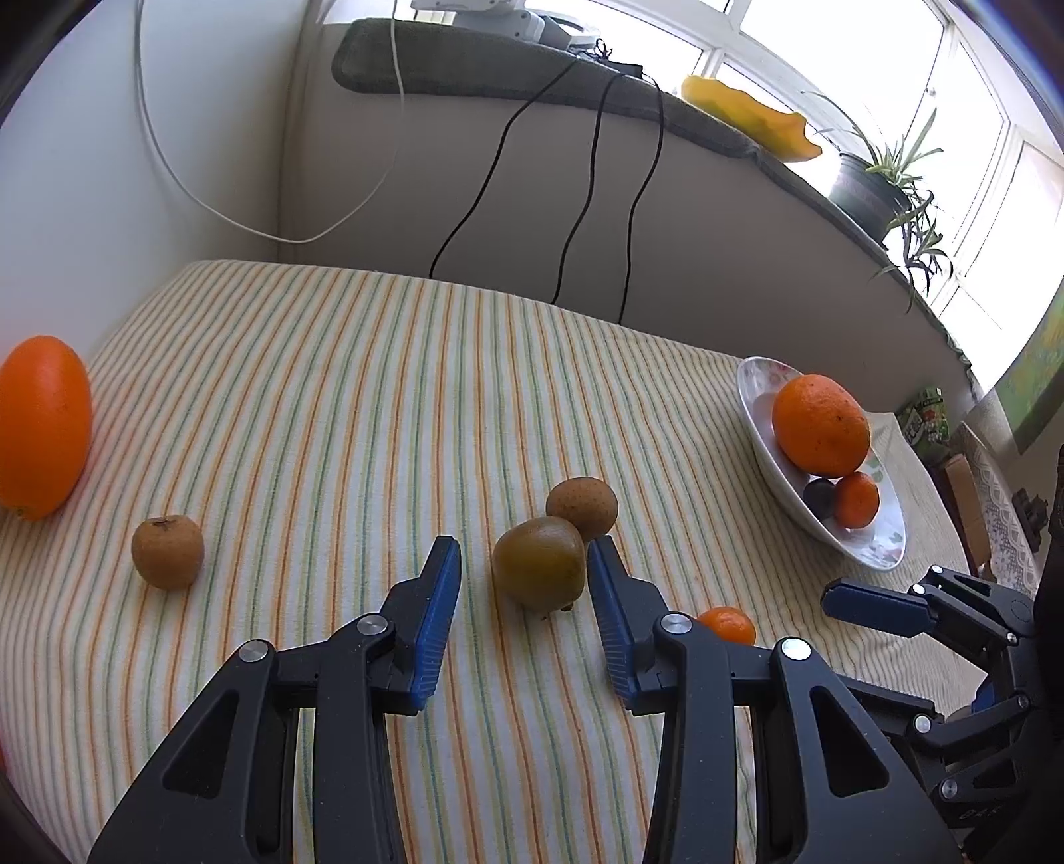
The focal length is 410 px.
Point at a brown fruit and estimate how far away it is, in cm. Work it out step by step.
Position in the image: (585, 502)
Edges: (557, 485), (613, 525)
Apparent size = √((613 − 557)² + (525 − 485)²) = 69 px
Real size ≈ 2.6 cm
Distance from the camera = focal length × real size ÷ apparent size = 410 × 2.6 ÷ 69 = 15.4 cm
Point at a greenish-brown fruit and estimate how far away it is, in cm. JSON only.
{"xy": [537, 562], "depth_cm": 11.9}
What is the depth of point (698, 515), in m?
0.185
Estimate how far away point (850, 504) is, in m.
0.196
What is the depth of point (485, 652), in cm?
11.9
